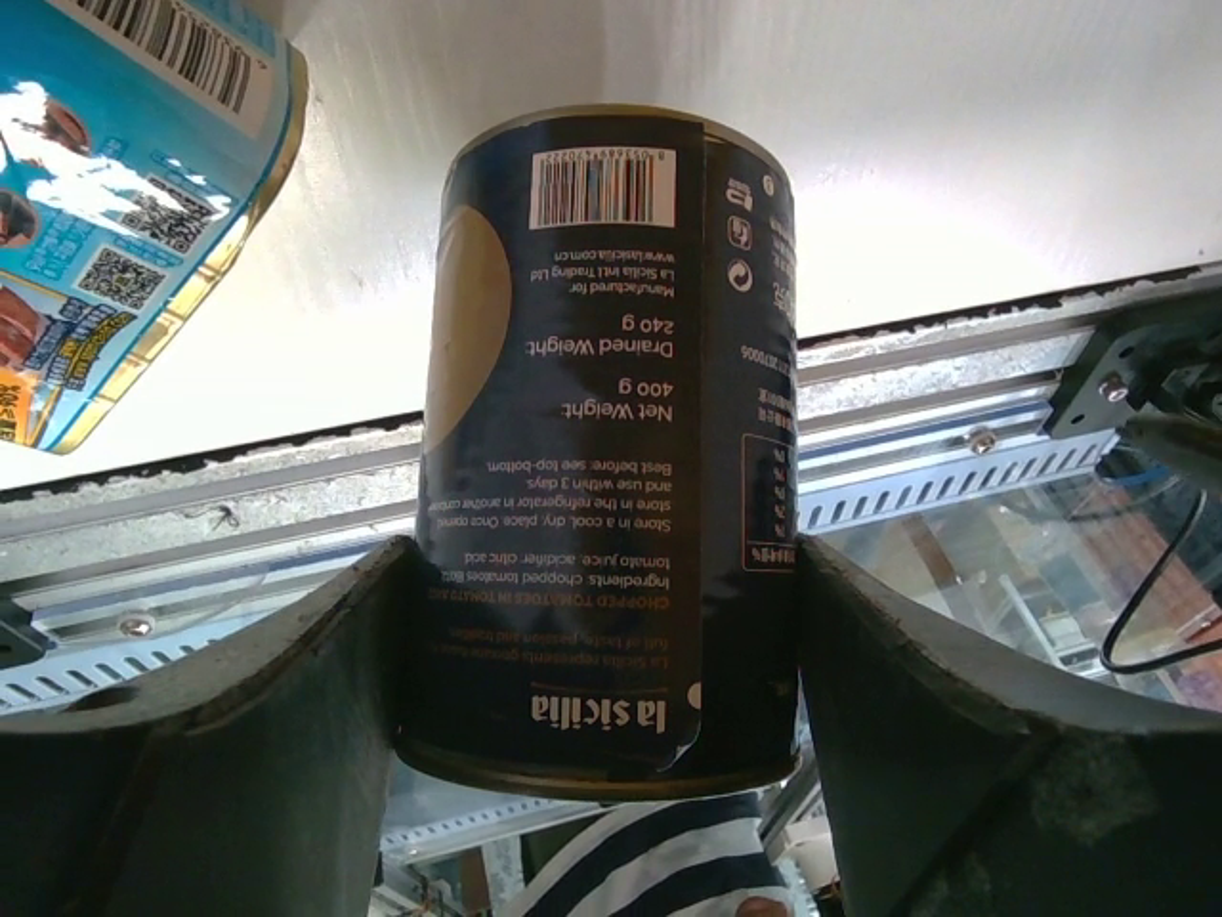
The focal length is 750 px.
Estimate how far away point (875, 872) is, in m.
0.099
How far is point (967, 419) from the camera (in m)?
0.314
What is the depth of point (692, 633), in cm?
10.7
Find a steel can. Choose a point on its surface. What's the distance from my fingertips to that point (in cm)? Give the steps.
Where the fingertips would meet: pixel (605, 552), depth ≈ 14.9 cm
Steel can: pixel (604, 639), depth ≈ 10.4 cm
Ahead = object depth − fingertip depth = 10.4 − 14.9 = -4.5 cm
Right of the fingertips ≈ 0.0 cm
Down from the fingertips ≈ 0.7 cm
Straight-line distance = √(ahead² + right² + down²) = √((-4.5)² + 0.0² + 0.7²) = 4.6 cm
